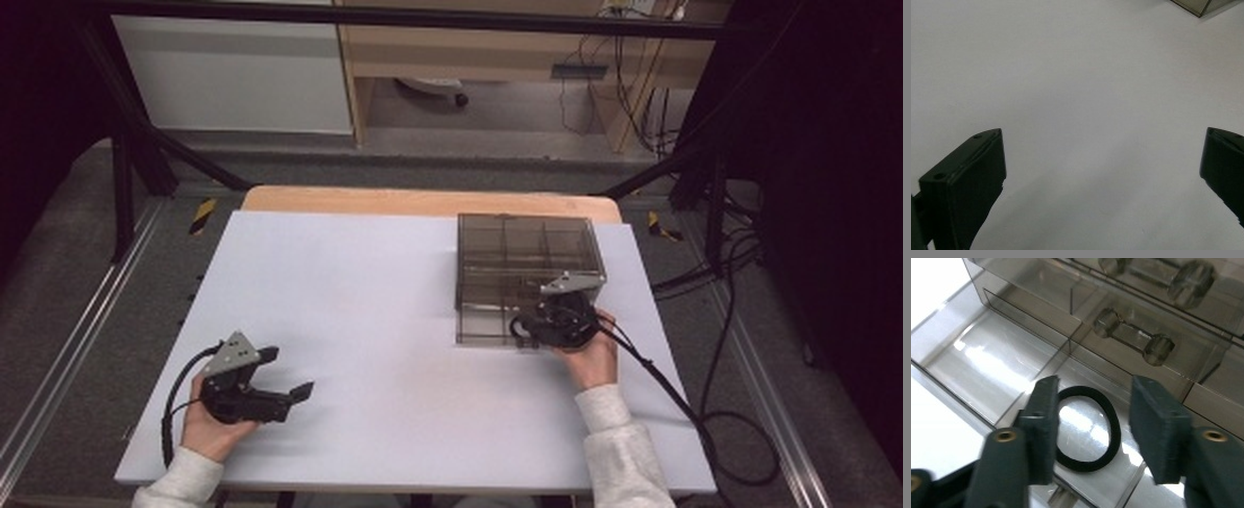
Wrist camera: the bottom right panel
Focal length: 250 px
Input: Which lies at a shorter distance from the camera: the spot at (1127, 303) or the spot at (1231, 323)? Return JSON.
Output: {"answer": "spot at (1231, 323)"}
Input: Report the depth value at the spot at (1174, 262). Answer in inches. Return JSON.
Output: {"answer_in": 2.9}
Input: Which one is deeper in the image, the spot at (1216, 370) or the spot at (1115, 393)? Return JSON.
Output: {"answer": "spot at (1115, 393)"}
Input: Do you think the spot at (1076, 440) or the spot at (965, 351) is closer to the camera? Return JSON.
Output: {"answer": "spot at (1076, 440)"}
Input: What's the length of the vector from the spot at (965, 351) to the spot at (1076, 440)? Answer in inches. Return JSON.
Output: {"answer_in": 3.8}
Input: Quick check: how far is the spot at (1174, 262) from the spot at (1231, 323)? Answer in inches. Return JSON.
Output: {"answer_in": 1.1}
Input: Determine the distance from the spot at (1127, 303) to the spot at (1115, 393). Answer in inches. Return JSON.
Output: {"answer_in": 2.5}
